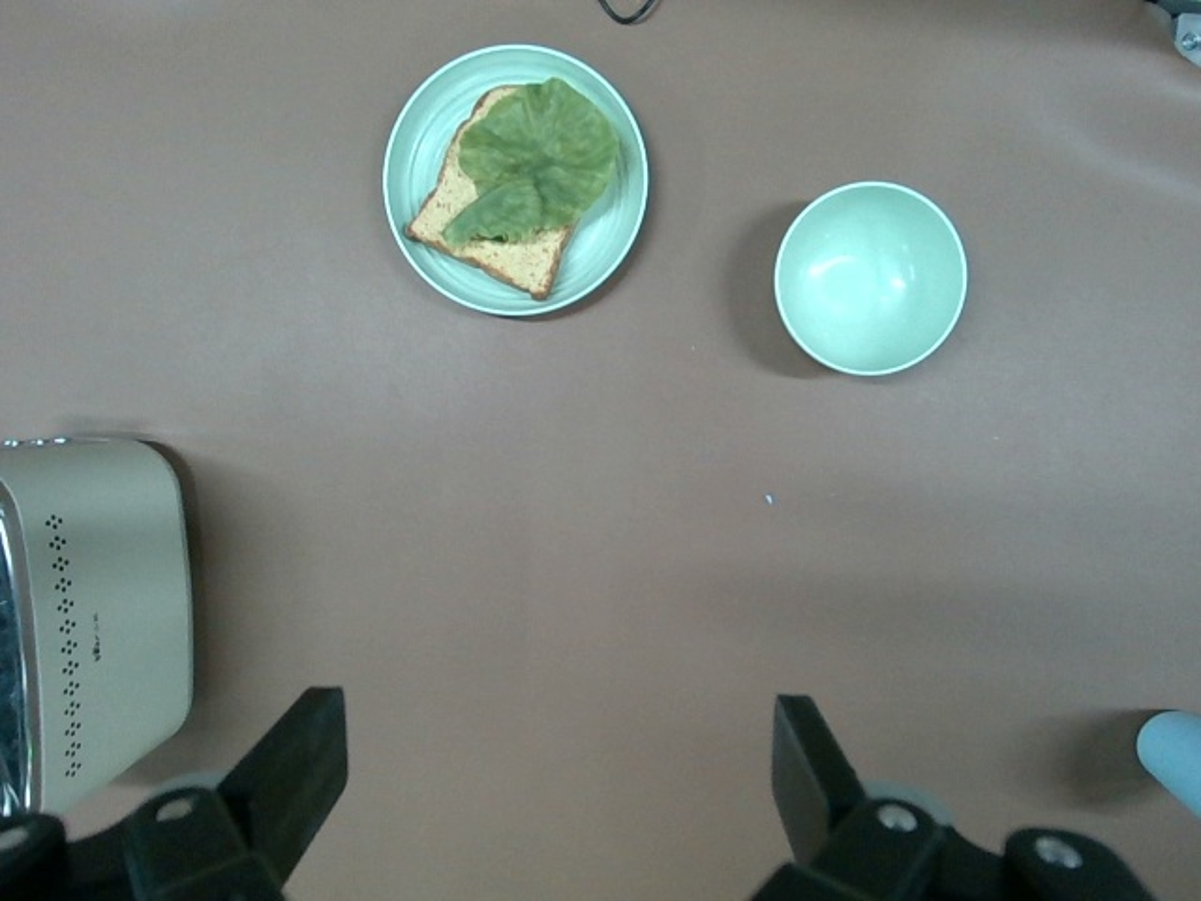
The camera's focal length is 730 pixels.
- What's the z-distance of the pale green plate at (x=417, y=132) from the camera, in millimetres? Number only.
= 552
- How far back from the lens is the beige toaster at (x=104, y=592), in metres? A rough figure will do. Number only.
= 0.48
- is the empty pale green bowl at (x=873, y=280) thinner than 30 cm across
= Yes.
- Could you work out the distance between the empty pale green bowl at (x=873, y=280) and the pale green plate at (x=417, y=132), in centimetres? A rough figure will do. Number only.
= 37
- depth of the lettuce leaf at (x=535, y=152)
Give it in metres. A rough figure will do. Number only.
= 0.53
